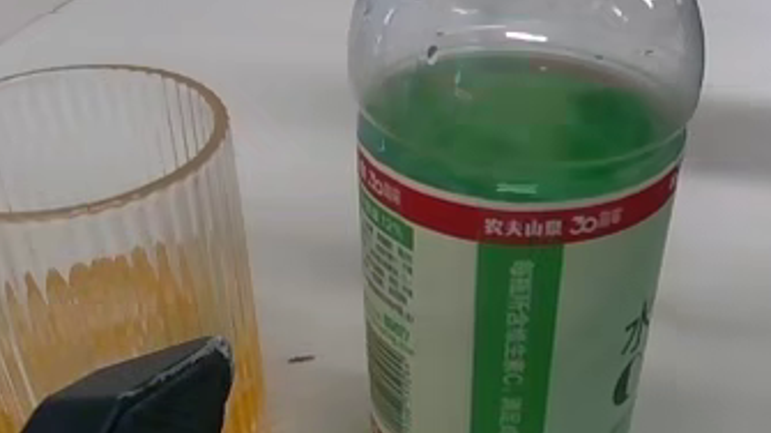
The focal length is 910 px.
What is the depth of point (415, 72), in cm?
14.6
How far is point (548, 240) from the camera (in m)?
0.15
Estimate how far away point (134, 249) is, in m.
0.17
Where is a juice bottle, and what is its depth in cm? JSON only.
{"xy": [498, 284], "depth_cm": 15.8}
